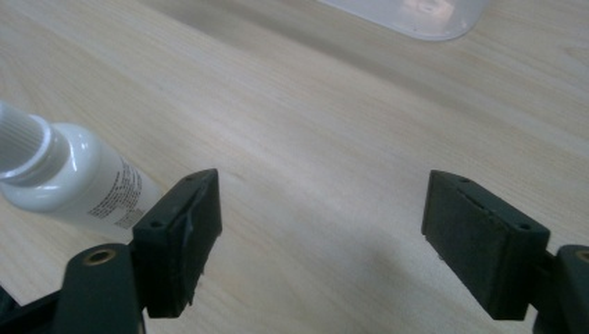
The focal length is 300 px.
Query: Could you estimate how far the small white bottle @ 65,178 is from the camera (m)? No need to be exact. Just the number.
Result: 0.09
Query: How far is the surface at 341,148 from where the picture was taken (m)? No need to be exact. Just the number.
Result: 0.15
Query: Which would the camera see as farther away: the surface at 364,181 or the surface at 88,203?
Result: surface at 364,181
